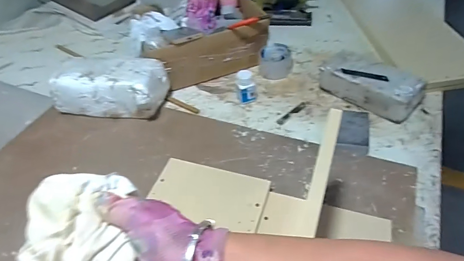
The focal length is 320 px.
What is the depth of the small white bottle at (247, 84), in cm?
75.9
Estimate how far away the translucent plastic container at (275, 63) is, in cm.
83.6
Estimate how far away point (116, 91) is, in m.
0.70
